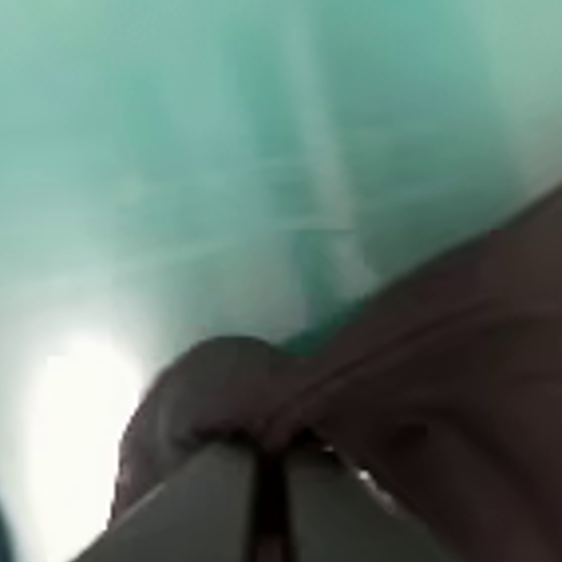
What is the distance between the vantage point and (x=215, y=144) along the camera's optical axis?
15.21 inches

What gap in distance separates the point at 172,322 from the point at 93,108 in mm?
93

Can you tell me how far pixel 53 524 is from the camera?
1.198ft

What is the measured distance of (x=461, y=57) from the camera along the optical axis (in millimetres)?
391

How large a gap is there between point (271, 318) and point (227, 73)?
0.10 metres

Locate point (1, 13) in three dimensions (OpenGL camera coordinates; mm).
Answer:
(-115, 110, -394)

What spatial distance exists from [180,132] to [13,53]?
7.6 centimetres

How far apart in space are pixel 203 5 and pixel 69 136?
0.08m

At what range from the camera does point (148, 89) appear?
38.9 cm

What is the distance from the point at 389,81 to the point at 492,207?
0.07 m

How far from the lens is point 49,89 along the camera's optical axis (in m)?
0.39

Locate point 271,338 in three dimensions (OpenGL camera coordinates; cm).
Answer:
(-0.4, -2.3, -37.5)

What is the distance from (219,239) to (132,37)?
3.61 inches

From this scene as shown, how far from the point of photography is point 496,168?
15.21 inches

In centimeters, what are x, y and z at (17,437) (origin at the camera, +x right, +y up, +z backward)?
(-10.3, -6.1, -37.0)

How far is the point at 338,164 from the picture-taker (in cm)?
38.5

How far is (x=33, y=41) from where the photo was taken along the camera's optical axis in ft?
1.28

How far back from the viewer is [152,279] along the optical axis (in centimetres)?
37.9
